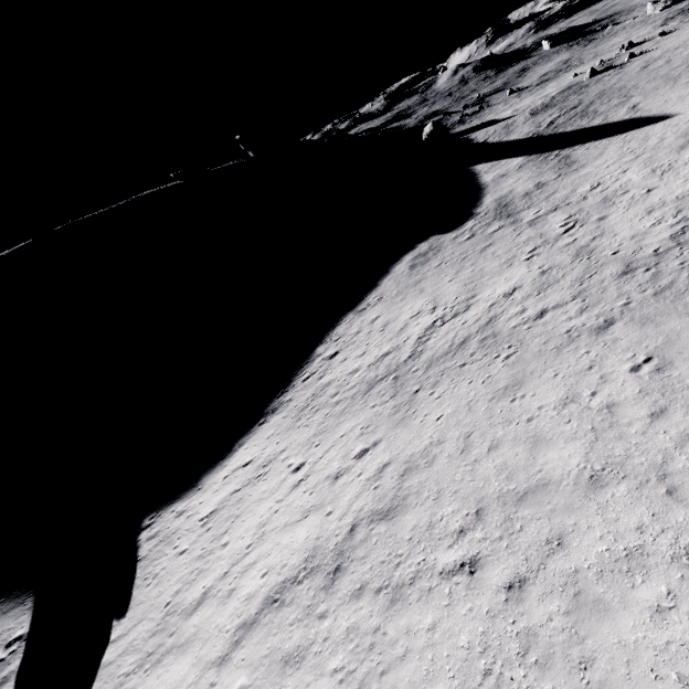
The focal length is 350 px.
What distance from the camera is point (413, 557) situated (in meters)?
9.52

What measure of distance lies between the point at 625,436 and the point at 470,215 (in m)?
27.0

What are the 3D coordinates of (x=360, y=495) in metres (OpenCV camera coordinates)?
(0.57, 5.34, 12.49)

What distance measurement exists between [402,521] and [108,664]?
37.9ft

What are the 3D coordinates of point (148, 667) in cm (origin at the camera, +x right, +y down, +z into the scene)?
(-629, 1037, 1135)

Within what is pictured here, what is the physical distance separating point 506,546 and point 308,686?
577cm

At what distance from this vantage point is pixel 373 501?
11.9 m

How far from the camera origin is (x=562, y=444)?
981 cm

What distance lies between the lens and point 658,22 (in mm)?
66121

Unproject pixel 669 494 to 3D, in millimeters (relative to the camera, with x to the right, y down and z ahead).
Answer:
(7010, 3226, 7555)

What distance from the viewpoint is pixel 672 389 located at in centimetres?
942

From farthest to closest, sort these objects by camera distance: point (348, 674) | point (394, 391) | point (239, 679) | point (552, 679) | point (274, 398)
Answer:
point (274, 398) > point (394, 391) > point (239, 679) > point (348, 674) > point (552, 679)

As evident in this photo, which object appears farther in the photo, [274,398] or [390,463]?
[274,398]

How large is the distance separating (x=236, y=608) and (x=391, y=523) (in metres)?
5.84

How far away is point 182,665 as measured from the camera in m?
10.8

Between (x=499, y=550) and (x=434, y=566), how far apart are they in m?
1.69

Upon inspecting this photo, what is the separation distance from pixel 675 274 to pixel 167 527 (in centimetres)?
2428

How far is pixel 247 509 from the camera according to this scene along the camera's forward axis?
15.5 meters

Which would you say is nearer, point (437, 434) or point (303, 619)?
point (303, 619)

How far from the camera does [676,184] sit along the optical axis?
18.9m

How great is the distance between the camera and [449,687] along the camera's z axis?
6.90m

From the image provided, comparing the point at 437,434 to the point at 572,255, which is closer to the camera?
the point at 437,434

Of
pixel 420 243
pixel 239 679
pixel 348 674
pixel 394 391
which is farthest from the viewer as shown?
pixel 420 243
